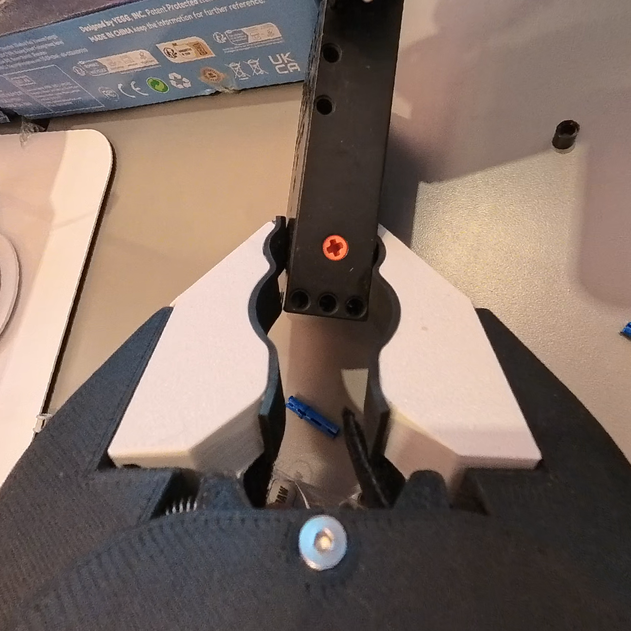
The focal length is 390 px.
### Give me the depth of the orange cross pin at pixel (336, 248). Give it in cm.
11.1 centimetres.

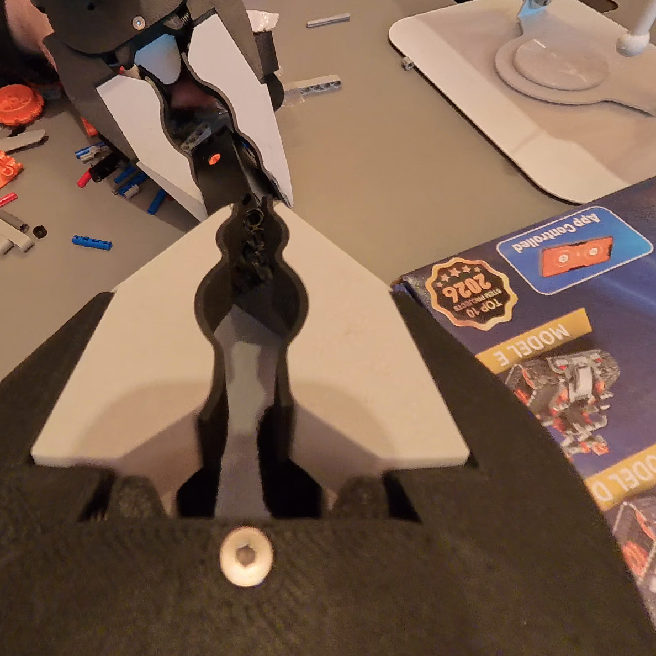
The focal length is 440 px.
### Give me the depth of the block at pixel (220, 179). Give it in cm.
20.0 centimetres.

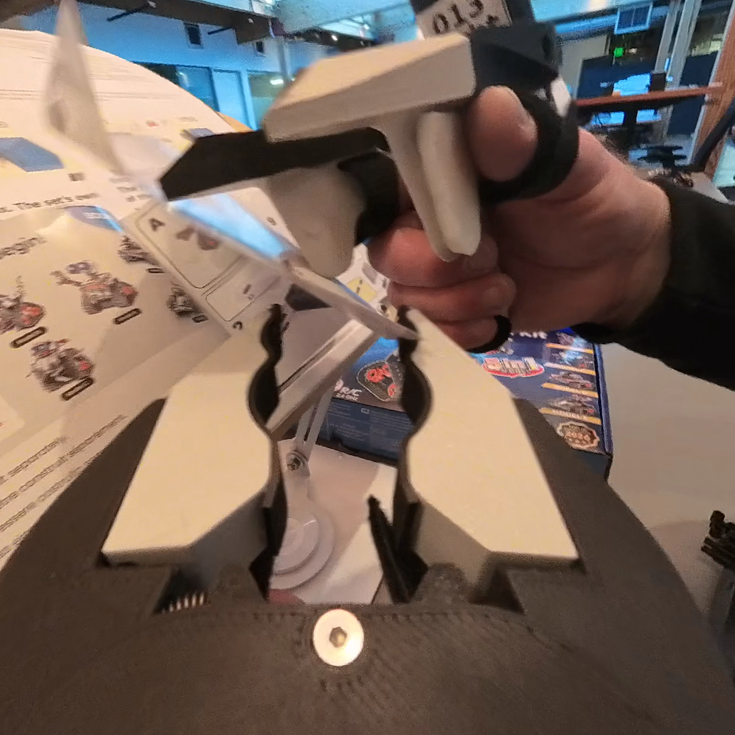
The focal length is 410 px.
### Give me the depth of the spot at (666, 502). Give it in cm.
36.5 centimetres.

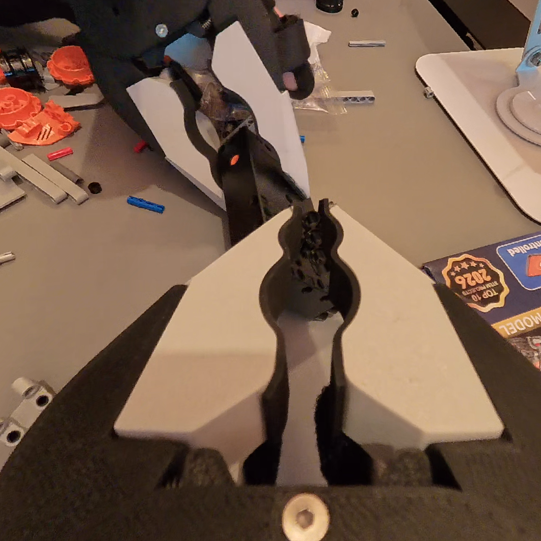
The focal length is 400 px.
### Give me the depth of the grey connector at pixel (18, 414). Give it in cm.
19.7 centimetres.

